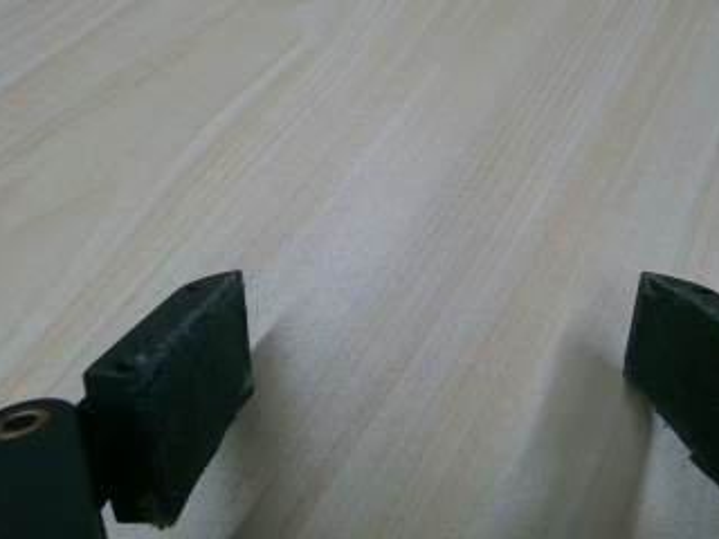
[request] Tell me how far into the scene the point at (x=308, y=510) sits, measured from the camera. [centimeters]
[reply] The depth is 9 cm.
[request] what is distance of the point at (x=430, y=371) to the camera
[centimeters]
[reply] Roughly 10 cm.
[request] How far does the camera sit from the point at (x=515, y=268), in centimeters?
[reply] 11 cm.
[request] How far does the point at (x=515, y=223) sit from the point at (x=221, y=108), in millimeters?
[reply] My estimate is 89 mm.
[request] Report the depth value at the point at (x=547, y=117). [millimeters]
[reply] About 136 mm.
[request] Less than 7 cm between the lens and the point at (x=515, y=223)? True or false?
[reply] false
